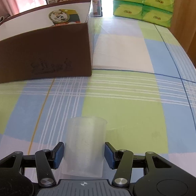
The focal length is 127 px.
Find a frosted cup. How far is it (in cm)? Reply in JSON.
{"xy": [84, 148], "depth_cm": 12.2}
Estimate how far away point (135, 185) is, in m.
0.052
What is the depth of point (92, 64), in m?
0.269
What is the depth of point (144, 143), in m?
0.174
